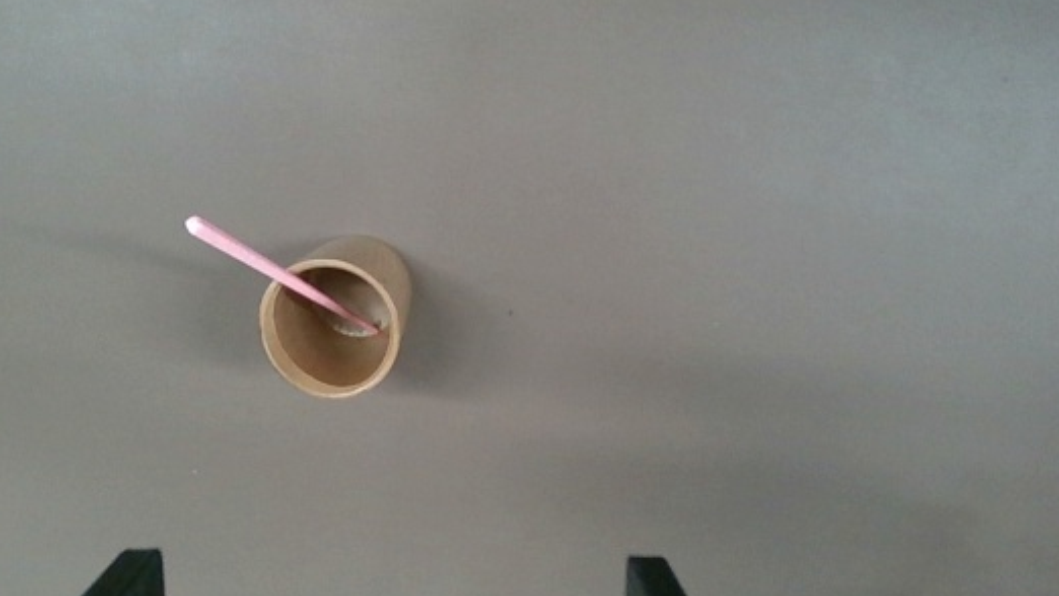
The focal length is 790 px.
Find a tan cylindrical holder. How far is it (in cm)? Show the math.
Pixel: (319, 353)
Edge pixels: (260, 316), (406, 316)
Size in the image = 406 - 260 = 146 px
Physical size ≈ 8.4 cm
Depth = focal length * physical size / size in the image = 790 * 8.4 / 146 = 45.5 cm
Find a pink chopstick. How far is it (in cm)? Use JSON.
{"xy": [197, 224], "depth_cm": 35.6}
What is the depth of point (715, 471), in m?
0.596
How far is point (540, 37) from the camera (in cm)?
53.8
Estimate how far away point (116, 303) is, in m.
0.575
